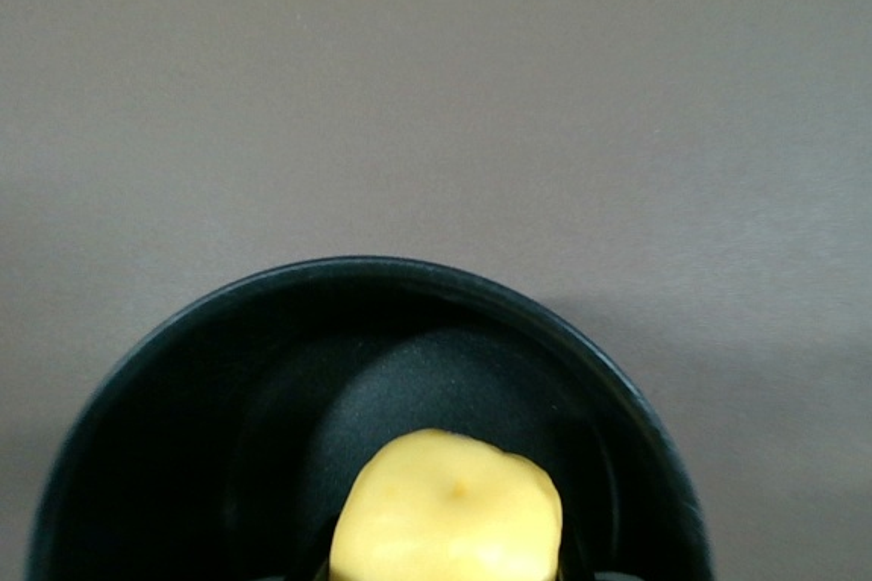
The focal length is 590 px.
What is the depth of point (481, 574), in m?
0.106
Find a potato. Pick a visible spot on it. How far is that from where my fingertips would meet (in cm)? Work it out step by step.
Where the fingertips would meet: pixel (450, 542), depth ≈ 16.4 cm
Potato: pixel (446, 537), depth ≈ 10.9 cm
Forward = object depth - fingertip depth = 10.9 - 16.4 = -5.5 cm
Right of the fingertips ≈ 0.3 cm
Down from the fingertips ≈ -2.1 cm
Distance = √(forward² + right² + down²) = √((-5.5)² + 0.3² + (-2.1)²) = 5.9 cm
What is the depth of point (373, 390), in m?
0.168
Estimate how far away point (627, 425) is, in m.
0.174
